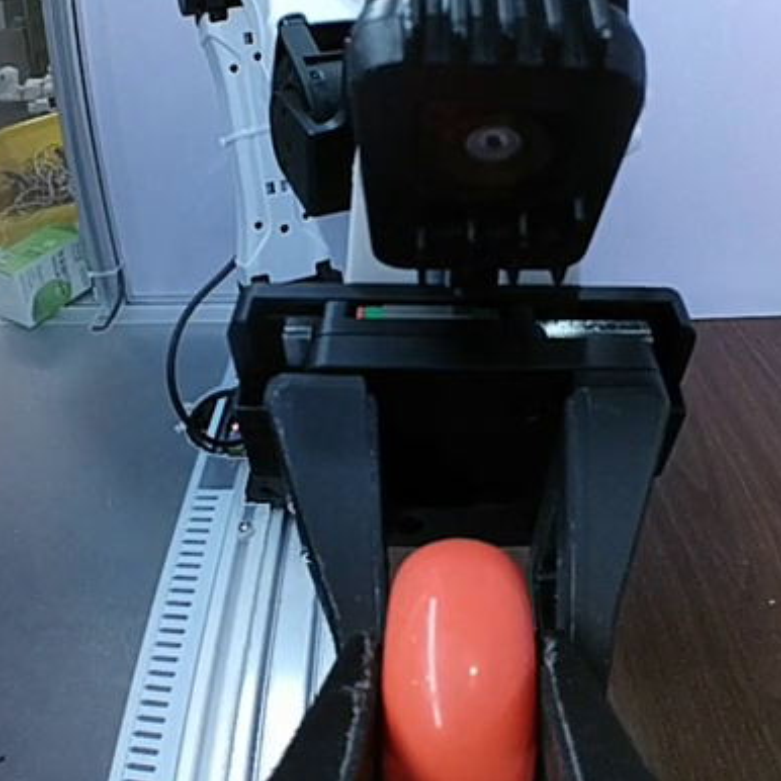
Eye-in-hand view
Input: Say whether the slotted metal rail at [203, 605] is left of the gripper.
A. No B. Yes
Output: B
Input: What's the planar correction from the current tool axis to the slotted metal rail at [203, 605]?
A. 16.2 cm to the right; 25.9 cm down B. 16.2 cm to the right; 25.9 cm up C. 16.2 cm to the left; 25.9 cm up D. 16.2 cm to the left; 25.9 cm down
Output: D
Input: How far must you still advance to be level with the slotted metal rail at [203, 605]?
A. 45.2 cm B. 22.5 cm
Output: B
